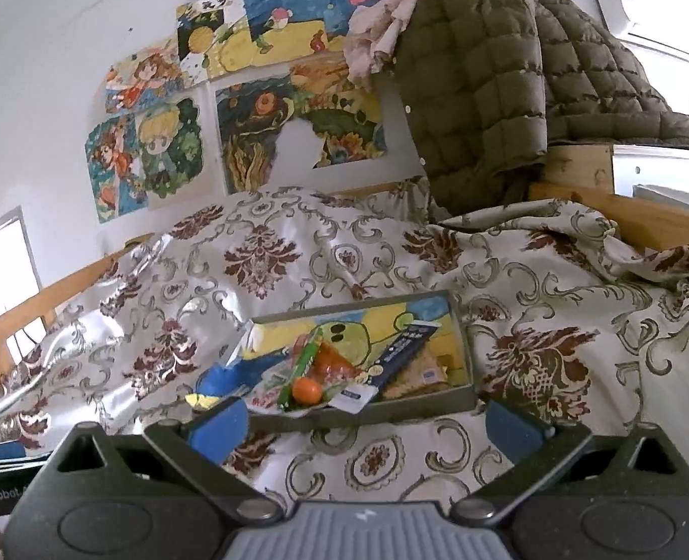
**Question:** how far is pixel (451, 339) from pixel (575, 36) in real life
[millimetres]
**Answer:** Roughly 730 millimeters.

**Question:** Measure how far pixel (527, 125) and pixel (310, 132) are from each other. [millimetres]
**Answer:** Looks like 753 millimeters.

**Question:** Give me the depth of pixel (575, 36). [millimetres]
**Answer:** About 576 millimeters from the camera.

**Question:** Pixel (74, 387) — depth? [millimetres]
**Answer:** It's about 496 millimeters away.

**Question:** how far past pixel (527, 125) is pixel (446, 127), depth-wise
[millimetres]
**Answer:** That's about 222 millimeters.

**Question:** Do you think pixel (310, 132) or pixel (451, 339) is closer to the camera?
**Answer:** Pixel (451, 339), I think.

